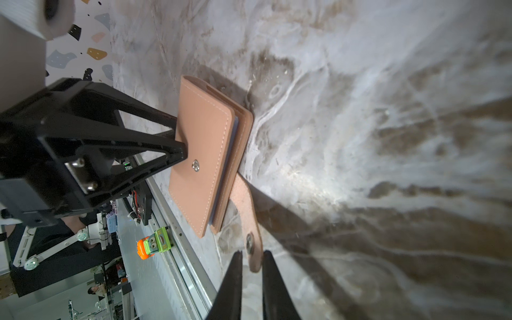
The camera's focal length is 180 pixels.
(1) Exercise: find the lateral displacement from the fingertips to the toy. Round it. Write numbers in words.
Solution: twelve centimetres left
(2) Tell me whether the jaws would still fall short of the toy once pushed 6.7 centimetres along their axis. (yes/no)
Solution: yes
